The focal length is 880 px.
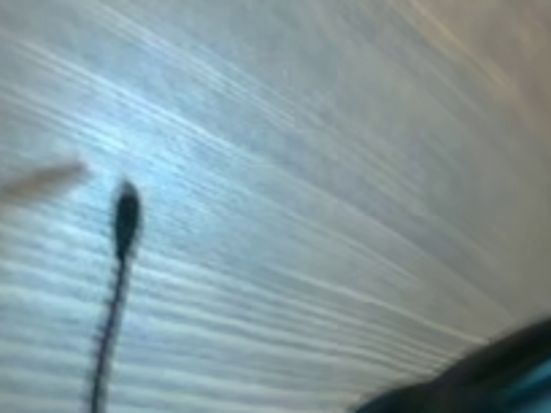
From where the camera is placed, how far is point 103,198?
28.4 centimetres

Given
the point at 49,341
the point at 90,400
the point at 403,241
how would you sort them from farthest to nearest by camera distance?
the point at 403,241 → the point at 90,400 → the point at 49,341

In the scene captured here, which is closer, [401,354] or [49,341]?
[49,341]

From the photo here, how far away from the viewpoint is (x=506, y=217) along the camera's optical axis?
1.621 ft

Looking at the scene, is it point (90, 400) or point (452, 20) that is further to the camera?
point (452, 20)

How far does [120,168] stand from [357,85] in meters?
0.12

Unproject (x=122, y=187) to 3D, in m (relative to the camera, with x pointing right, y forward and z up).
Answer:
(-0.051, 0.289, 0.006)

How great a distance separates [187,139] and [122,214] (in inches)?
1.38

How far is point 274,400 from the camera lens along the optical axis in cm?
38.3

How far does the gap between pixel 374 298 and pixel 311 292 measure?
1.90 inches

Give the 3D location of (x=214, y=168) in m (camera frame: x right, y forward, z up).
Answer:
(-0.022, 0.317, 0.014)

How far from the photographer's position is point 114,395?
1.024 feet

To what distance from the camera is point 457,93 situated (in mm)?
421

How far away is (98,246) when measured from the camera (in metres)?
0.29

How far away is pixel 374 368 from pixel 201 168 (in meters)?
0.17

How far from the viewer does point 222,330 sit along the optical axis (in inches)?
13.61

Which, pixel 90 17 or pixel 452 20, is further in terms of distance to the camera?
pixel 452 20

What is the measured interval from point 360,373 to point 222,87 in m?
0.18

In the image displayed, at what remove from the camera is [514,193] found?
0.49 meters

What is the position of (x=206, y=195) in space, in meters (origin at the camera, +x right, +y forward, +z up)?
(-0.025, 0.318, 0.004)

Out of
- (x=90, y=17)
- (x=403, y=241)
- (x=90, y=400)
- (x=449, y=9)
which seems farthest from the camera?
(x=403, y=241)

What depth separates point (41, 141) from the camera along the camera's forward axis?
261 millimetres

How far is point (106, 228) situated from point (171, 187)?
2.9 centimetres
